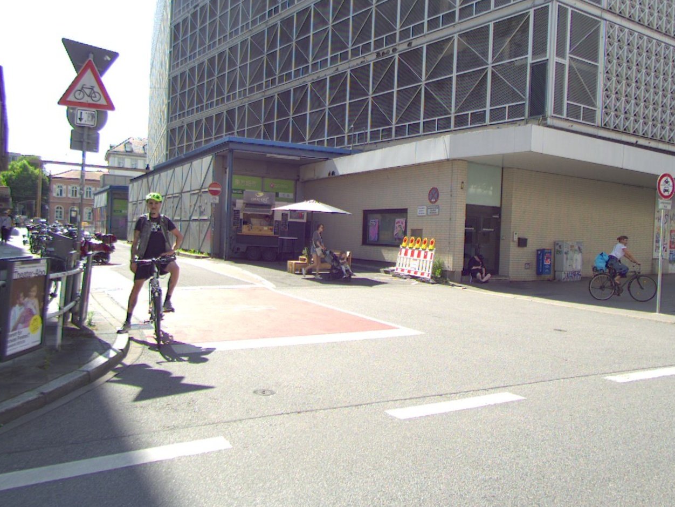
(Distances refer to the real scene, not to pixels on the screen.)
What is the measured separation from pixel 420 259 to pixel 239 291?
24.8 ft

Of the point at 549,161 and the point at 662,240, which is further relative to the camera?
the point at 662,240

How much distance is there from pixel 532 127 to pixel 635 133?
8.42 metres

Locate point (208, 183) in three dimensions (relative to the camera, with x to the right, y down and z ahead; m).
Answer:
(-5.81, -3.01, 23.70)

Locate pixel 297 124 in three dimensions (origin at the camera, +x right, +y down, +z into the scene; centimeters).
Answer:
(-225, -694, 2962)

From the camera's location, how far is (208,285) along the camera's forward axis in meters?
13.2

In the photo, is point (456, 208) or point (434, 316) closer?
point (434, 316)

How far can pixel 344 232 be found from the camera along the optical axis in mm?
23306

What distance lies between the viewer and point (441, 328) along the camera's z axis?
8.92 meters

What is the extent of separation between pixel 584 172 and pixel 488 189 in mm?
4532

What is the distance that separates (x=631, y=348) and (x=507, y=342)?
178cm

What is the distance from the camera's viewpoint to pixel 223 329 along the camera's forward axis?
815 cm

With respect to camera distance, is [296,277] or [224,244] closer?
[296,277]

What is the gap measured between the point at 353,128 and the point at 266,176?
4918 mm

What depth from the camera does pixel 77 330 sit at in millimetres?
7305

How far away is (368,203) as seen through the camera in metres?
21.8

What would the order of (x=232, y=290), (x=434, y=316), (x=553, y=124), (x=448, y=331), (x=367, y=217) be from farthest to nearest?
(x=367, y=217) > (x=553, y=124) > (x=232, y=290) > (x=434, y=316) > (x=448, y=331)

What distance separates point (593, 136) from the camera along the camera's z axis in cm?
1703

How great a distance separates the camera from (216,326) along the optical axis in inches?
322

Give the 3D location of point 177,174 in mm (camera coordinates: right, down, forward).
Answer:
(-8813, -4182, 28899)

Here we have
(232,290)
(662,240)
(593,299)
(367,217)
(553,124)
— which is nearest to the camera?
(232,290)

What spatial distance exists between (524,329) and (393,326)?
2.25 metres

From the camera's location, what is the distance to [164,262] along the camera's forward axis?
7.56 meters
